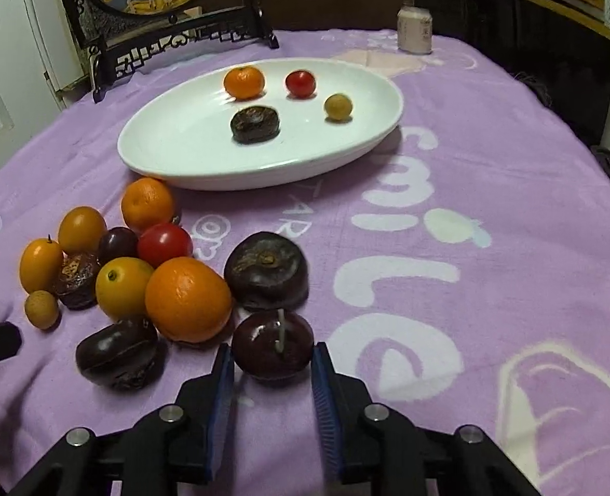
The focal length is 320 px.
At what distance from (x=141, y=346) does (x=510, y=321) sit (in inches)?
6.89

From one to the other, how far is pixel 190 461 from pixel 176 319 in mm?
71

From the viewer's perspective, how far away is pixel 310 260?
17.5 cm

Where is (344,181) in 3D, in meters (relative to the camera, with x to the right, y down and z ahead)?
(0.028, -0.047, 0.222)

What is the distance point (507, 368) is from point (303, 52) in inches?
22.12

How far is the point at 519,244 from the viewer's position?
0.546 feet

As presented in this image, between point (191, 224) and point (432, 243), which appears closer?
point (432, 243)

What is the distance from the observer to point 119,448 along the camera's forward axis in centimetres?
5.9

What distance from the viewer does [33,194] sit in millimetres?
262

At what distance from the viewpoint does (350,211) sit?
7.90 inches

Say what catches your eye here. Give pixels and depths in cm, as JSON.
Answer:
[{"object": "dark plum", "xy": [272, 351], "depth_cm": 10.9}]

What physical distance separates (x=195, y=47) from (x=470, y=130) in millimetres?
586

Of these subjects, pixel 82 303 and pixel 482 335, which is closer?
pixel 482 335

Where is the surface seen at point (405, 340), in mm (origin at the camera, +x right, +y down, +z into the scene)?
(47, 42, 138)

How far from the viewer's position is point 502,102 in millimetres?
317

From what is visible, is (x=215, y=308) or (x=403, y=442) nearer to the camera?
(x=403, y=442)

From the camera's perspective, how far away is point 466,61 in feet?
1.47

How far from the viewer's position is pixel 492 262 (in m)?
0.16
